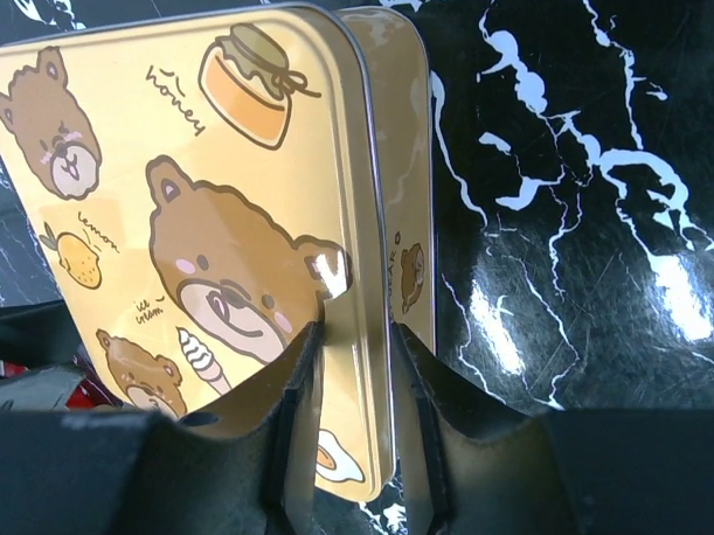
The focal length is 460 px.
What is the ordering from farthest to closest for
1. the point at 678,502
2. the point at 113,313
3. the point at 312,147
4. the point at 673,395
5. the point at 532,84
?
the point at 113,313 → the point at 673,395 → the point at 532,84 → the point at 312,147 → the point at 678,502

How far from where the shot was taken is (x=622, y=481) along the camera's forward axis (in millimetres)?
30

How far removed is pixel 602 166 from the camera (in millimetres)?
144

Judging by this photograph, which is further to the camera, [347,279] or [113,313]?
[113,313]

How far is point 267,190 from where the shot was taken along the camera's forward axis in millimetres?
135

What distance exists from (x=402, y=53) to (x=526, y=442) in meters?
0.13

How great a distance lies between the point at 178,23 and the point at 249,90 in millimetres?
29

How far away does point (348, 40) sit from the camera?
113 mm

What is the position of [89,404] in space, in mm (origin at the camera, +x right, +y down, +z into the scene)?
(-262, 134, 445)

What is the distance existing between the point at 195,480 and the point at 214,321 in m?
0.14

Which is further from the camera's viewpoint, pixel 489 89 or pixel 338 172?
pixel 489 89

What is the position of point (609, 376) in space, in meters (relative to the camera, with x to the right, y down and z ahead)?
(0.097, 0.042, 0.173)

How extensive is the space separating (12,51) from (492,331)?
211 millimetres

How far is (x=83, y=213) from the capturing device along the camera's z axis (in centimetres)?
19.1

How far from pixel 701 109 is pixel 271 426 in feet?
0.46

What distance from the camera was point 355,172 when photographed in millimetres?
121

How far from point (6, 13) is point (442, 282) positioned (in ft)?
0.92

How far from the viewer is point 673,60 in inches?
4.89

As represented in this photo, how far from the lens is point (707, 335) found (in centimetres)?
15.0

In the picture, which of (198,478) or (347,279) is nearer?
(198,478)

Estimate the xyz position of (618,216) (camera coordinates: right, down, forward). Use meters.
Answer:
(0.086, -0.017, 0.148)

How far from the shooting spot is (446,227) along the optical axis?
7.10 inches

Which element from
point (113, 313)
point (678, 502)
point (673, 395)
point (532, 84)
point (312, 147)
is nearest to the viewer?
point (678, 502)
